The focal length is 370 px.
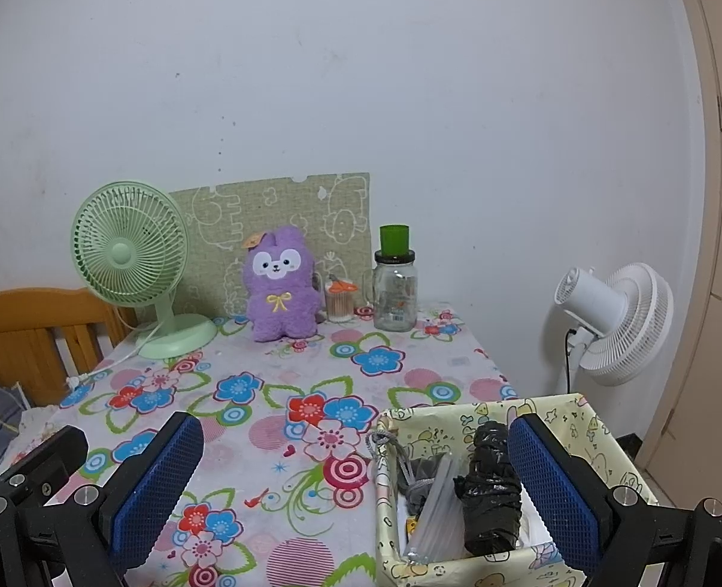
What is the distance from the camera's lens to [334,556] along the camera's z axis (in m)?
0.253

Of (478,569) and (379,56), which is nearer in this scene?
(478,569)

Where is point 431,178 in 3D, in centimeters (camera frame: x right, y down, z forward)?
(14.5, -23.6, 72.3)

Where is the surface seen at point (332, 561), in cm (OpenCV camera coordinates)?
(-2.3, 22.2, 24.7)

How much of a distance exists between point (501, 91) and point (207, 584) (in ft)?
3.013

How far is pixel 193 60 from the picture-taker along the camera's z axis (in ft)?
1.937

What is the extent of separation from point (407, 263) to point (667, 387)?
109.9 cm

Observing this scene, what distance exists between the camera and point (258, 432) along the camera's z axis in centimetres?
41.5

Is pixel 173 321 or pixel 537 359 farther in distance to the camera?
pixel 537 359

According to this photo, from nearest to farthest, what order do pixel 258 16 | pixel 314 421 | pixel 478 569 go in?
pixel 478 569
pixel 314 421
pixel 258 16

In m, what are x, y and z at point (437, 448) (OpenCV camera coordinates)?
(0.068, 0.137, 0.302)

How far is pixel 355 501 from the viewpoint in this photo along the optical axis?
313 mm

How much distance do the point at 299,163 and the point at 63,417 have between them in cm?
62.7

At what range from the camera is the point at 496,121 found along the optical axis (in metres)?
0.688

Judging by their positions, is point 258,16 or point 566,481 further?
point 258,16

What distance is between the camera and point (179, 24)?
555 millimetres

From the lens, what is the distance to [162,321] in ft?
2.064

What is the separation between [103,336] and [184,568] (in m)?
0.726

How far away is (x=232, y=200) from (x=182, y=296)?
244mm

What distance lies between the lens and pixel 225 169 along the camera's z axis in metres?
0.680

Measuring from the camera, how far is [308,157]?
69.0 centimetres

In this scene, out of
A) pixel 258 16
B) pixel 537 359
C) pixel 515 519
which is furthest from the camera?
pixel 537 359

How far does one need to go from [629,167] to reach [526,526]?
0.908 meters
